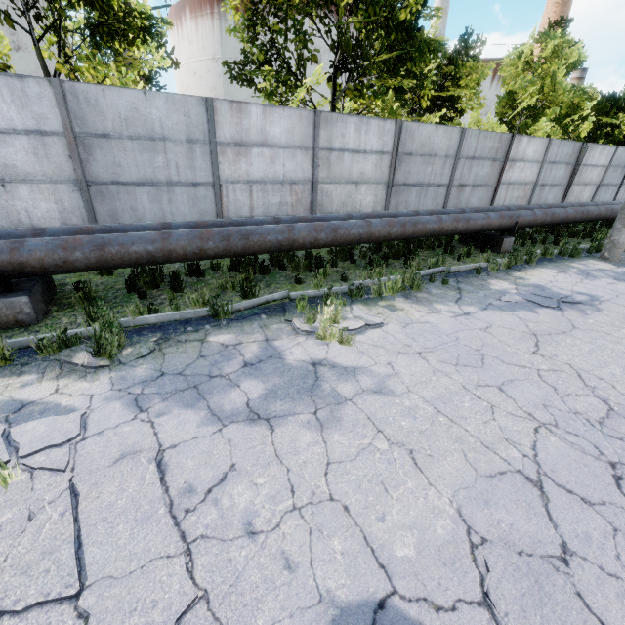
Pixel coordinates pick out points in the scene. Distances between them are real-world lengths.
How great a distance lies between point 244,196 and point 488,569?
8.72 m

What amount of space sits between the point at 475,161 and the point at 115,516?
47.0 feet

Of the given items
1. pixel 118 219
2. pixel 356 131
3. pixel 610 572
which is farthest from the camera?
pixel 356 131

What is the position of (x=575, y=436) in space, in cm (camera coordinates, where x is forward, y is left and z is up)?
(336, -283, -133)

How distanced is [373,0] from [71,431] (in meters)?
12.3

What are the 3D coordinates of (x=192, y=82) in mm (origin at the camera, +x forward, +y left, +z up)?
(69562, 26629, 51194)

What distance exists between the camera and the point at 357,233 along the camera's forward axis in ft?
23.6

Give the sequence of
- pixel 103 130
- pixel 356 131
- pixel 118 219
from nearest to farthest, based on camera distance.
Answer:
1. pixel 103 130
2. pixel 118 219
3. pixel 356 131

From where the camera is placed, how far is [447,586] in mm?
2121

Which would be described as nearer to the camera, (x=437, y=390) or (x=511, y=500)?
(x=511, y=500)

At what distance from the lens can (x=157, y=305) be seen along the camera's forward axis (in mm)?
5820

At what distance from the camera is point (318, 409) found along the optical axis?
3564mm

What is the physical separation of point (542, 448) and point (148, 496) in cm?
374

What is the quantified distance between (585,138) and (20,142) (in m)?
28.8

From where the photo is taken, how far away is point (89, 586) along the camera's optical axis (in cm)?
202

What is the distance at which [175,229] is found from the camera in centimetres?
628

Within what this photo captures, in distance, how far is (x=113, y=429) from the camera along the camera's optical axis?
3201mm

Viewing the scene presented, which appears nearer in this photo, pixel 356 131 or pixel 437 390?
pixel 437 390

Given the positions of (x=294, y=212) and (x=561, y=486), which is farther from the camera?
(x=294, y=212)

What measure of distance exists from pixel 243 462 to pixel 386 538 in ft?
4.45

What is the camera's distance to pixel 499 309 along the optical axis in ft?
20.6

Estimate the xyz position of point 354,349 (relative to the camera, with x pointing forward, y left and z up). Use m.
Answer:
(4.73, -0.64, -0.55)

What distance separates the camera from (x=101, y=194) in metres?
7.13
